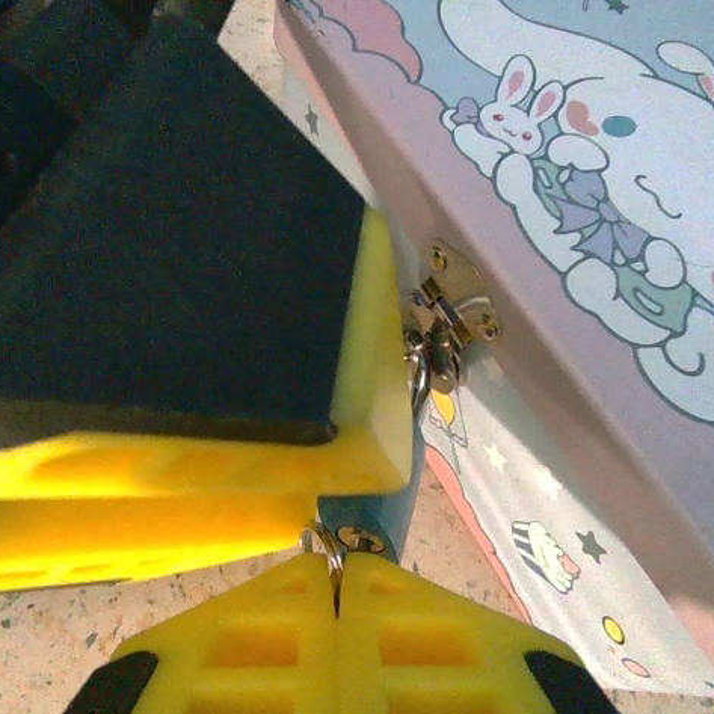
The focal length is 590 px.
gripper move to the key at pixel (326, 548) (L/R, U/D, F/B) = left 0.002 meters / up 0.005 meters / forward 0.004 meters
